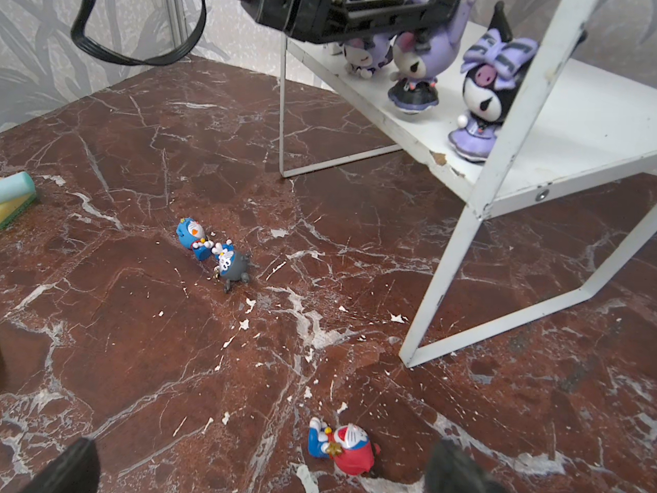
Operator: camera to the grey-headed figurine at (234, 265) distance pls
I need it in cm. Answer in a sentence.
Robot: It's about 33.4 centimeters away.
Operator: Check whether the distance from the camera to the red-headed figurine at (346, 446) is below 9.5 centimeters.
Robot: No
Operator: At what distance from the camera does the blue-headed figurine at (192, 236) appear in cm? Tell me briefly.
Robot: Close to 35.9 centimeters.
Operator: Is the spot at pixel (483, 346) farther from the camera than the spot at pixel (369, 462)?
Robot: Yes
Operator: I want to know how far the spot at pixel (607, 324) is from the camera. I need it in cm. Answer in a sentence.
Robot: I'd say 37.0 centimeters.
